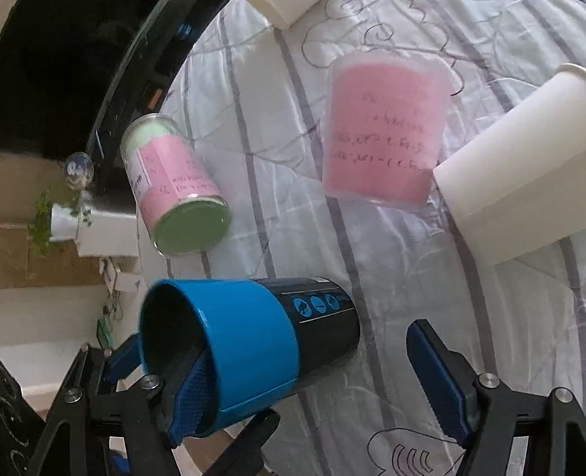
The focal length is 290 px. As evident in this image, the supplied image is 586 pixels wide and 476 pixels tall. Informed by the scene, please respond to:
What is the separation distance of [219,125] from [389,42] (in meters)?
0.162

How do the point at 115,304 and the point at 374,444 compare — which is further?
the point at 115,304

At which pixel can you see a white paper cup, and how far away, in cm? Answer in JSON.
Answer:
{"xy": [543, 167], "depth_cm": 7.5}

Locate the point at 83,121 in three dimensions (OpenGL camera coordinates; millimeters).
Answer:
(-1186, 658, -1221)

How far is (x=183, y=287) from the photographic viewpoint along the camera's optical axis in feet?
0.330

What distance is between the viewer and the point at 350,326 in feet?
0.508

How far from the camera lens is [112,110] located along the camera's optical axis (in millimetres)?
1254

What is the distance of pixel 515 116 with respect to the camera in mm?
83

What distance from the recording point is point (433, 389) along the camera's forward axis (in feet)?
0.259

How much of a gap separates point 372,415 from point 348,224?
4.86 inches

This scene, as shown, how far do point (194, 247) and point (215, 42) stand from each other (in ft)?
0.770

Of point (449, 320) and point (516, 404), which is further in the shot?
point (449, 320)

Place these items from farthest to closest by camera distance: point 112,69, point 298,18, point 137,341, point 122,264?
point 122,264
point 112,69
point 298,18
point 137,341

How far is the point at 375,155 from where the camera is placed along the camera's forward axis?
11.7 cm

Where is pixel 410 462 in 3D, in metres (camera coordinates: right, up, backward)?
(0.073, -0.145, -0.135)

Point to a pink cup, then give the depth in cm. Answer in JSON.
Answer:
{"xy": [383, 124], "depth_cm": 11.4}

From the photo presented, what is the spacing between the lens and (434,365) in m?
0.079

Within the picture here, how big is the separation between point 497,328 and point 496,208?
0.073 meters

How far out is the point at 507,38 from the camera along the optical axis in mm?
113
